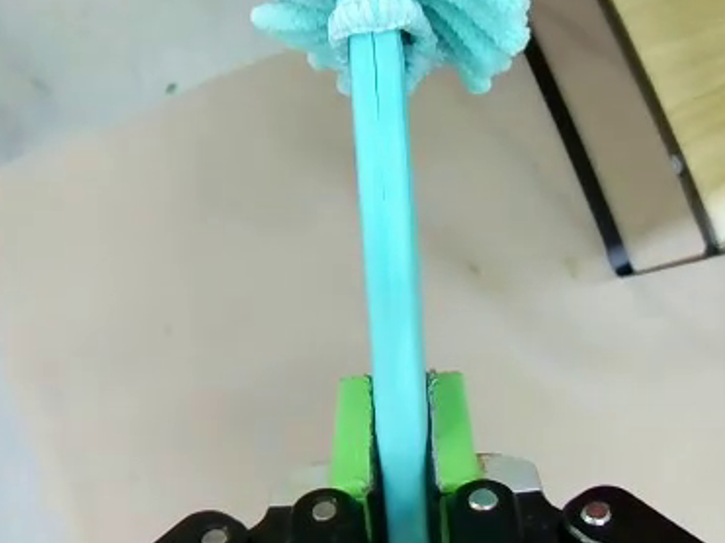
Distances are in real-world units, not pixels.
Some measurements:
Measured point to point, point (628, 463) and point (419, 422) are 12.6 in apart.
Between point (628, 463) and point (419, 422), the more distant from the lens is point (628, 463).
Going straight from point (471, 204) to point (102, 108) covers 47.6 in.
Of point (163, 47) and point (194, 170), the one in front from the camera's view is point (194, 170).
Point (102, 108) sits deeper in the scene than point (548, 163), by 39.3 in.
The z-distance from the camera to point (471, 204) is 16.3 in.
